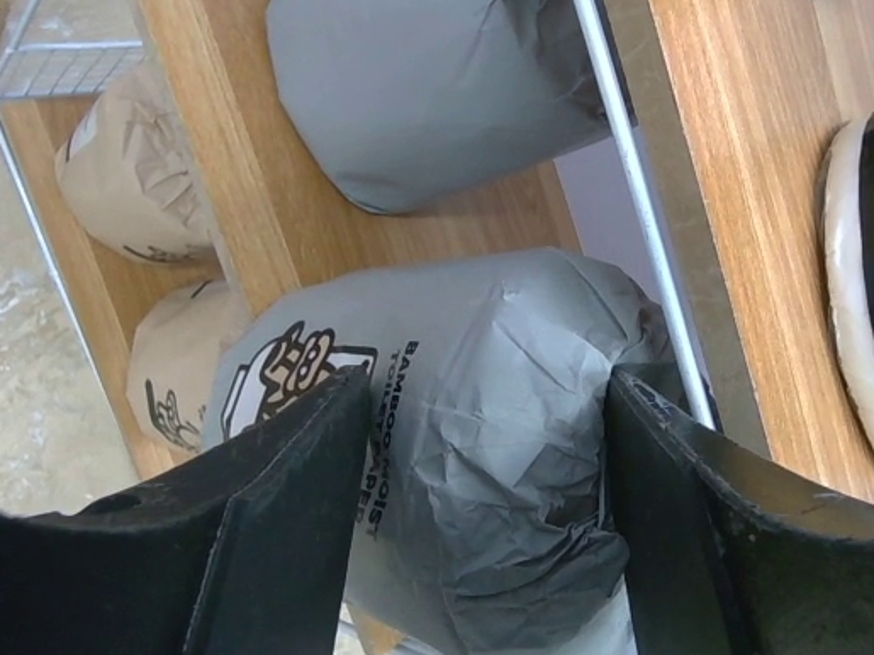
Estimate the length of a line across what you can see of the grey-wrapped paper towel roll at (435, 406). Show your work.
True span ≈ 8.2 cm
Edges: (402, 631), (457, 261)
Apparent span = sqrt((457 - 402)^2 + (631 - 261)^2) = 374 px
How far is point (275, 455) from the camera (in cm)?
9.1
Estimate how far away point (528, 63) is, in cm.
17.9
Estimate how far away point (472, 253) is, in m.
0.305
